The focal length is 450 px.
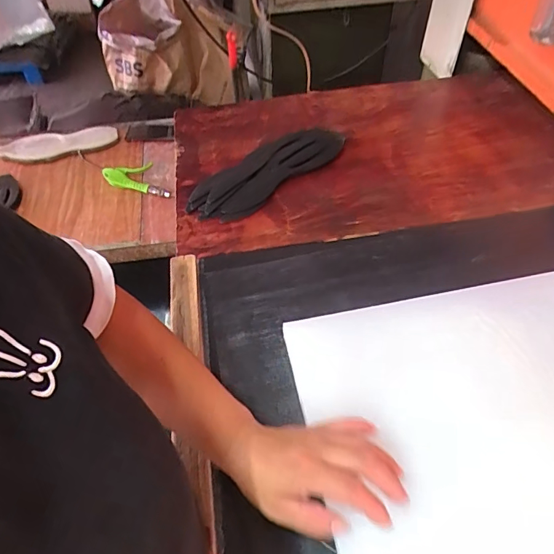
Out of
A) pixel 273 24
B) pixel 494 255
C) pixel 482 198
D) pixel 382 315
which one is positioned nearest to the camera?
pixel 382 315

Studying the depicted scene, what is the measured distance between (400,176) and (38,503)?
649mm

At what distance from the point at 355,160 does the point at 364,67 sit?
1206mm

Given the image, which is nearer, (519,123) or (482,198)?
(482,198)

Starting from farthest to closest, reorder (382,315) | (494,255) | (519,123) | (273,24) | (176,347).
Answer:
(273,24) → (519,123) → (494,255) → (382,315) → (176,347)

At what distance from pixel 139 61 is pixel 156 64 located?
0.12 metres

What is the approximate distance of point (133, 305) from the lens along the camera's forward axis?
1.306 feet

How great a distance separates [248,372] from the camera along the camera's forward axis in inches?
19.50

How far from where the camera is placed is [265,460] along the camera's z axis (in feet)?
1.12

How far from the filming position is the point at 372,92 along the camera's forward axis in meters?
0.85

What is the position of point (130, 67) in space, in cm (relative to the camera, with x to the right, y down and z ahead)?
(-74.3, -106.3, 227.8)

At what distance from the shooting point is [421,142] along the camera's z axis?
770 mm

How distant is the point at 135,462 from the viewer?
9.36 inches

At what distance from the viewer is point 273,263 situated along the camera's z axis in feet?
1.96

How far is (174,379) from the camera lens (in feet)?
1.24

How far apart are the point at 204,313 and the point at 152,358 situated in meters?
0.16

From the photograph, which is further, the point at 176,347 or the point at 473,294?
the point at 473,294

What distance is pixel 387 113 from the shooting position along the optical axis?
0.84 metres

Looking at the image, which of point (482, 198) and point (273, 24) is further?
point (273, 24)

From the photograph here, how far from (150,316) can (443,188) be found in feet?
1.62

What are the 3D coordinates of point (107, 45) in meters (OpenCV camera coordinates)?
(-0.821, -1.125, 2.179)

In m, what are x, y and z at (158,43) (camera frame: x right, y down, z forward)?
(-0.624, -1.226, 2.362)

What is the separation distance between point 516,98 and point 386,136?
11.21 inches
